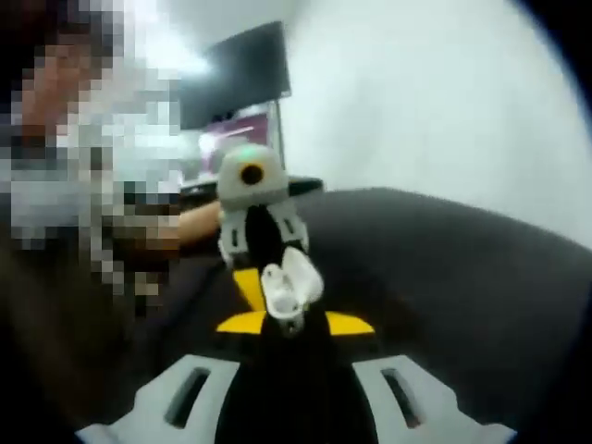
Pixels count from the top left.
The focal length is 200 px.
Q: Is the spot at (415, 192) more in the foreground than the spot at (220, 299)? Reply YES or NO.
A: NO
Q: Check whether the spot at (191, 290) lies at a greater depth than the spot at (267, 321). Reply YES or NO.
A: YES
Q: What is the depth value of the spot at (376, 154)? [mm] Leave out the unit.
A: 744
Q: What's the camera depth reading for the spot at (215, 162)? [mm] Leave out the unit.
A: 193
